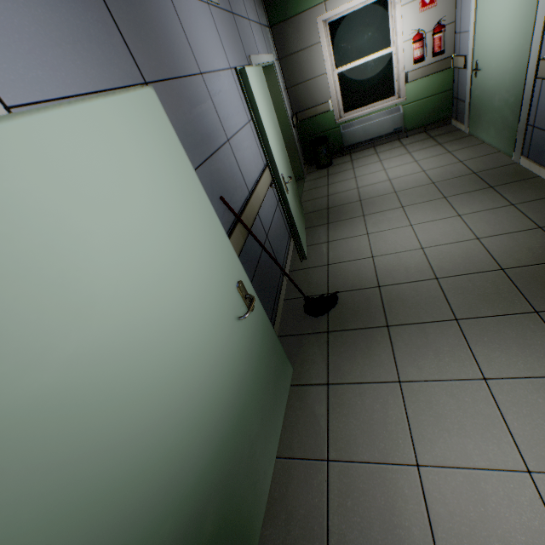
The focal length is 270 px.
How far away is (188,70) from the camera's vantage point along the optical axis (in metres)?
1.89

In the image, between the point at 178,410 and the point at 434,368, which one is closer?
the point at 178,410

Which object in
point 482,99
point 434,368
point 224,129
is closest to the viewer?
point 434,368

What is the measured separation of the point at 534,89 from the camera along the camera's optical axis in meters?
3.05

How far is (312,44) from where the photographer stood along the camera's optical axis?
199 inches

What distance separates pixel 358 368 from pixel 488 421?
2.59 ft

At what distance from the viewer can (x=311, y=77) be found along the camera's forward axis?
537 cm

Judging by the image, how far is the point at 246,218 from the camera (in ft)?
7.50

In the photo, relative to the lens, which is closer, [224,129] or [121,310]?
[121,310]

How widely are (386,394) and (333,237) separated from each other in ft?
7.25

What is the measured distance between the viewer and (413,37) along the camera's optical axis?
4.68m

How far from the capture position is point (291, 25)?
494 cm

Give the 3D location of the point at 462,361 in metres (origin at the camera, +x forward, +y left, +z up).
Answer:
(1.86, -1.30, -0.61)

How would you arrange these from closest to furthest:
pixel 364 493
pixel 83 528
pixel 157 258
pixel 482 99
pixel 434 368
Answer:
pixel 83 528
pixel 157 258
pixel 364 493
pixel 434 368
pixel 482 99

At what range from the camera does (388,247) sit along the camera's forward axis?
10.1 feet

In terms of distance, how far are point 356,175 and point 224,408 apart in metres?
4.77

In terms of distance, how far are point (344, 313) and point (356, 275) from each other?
55 centimetres

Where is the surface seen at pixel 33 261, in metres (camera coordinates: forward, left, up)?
(0.67, 0.59, 0.03)

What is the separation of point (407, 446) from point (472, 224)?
244 cm

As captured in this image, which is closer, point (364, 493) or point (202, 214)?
point (202, 214)

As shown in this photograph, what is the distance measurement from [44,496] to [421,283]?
2.72 meters

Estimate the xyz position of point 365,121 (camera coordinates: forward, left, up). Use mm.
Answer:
(5609, -1919, 3111)

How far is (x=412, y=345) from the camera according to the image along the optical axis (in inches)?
81.7
